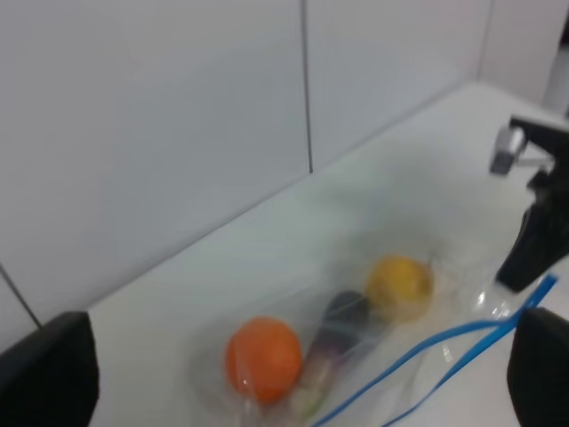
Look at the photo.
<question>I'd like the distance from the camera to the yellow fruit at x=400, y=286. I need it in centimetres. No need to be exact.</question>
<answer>61cm</answer>
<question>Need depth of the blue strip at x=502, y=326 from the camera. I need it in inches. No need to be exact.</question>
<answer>23in</answer>
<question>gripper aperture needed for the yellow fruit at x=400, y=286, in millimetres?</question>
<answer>74mm</answer>
